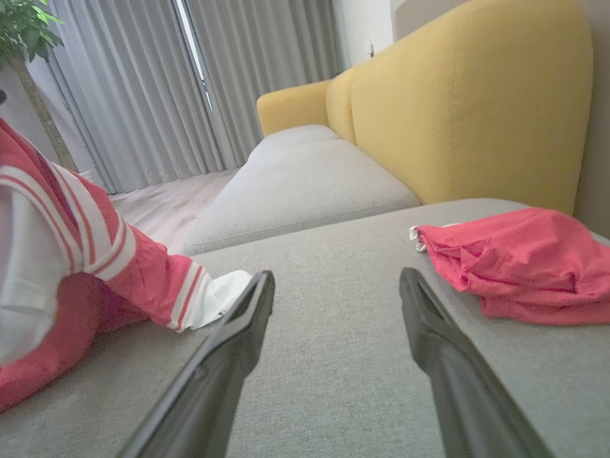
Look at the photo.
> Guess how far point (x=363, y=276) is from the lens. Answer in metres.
0.330 metres.
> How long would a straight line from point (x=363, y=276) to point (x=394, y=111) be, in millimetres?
672 millimetres.
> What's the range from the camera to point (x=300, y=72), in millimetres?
3536 millimetres.
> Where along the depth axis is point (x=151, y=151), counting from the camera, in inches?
149.7 inches.
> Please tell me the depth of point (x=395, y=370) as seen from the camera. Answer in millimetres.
216 millimetres.
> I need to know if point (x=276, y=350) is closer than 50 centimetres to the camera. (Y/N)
Y.
